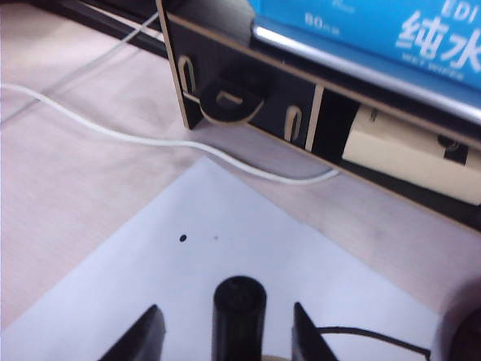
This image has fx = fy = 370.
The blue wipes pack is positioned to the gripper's right.
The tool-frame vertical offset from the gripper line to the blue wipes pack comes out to 5.1 centimetres up.
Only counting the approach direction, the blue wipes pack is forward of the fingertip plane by 10.2 centimetres.
